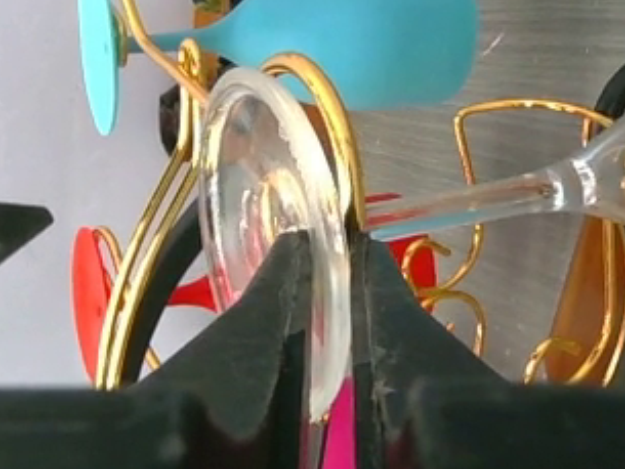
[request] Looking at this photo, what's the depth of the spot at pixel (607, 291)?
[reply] ~409mm
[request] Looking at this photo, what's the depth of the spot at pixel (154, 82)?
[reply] ~917mm
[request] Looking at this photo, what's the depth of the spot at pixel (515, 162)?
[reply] ~511mm
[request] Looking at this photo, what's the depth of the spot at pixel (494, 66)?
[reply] ~520mm
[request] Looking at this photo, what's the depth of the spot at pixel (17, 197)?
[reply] ~887mm
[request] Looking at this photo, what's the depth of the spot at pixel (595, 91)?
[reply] ~446mm
